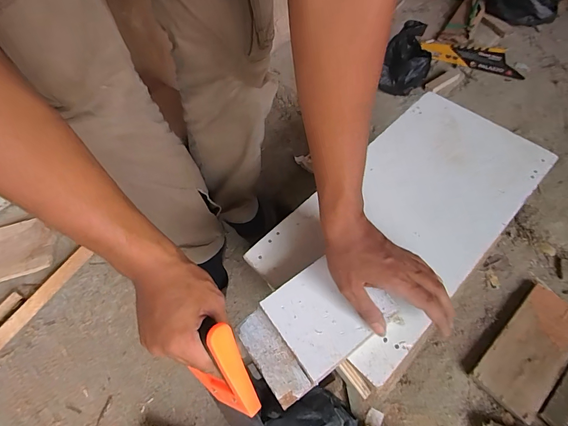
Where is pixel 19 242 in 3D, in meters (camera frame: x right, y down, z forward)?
(-0.610, 0.067, 0.818)

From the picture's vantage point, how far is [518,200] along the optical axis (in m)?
0.471

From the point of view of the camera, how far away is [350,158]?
0.304m

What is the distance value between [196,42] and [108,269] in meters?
0.569

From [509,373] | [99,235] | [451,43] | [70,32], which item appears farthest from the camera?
[451,43]

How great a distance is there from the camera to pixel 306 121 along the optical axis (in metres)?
0.303

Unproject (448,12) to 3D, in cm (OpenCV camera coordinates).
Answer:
(51.9, -63.4, 106.4)

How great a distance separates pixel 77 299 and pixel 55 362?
121mm

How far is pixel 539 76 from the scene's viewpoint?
90.3 centimetres

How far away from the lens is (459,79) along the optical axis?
36.19 inches

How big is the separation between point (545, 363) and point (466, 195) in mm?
345

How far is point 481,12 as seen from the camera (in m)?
0.984

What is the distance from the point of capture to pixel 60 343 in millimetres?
696

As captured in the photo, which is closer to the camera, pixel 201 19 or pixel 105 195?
pixel 105 195

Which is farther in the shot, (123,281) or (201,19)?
(123,281)

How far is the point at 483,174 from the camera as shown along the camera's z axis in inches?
19.80

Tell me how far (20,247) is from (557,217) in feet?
3.852

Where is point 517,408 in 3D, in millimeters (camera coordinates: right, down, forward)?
(370, 310, 555)

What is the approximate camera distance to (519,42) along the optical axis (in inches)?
38.51

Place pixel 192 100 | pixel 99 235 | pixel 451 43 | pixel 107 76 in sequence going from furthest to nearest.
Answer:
pixel 451 43 > pixel 192 100 > pixel 107 76 > pixel 99 235

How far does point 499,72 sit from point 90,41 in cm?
97.9

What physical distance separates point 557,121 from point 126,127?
0.928m

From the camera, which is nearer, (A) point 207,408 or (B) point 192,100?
(B) point 192,100
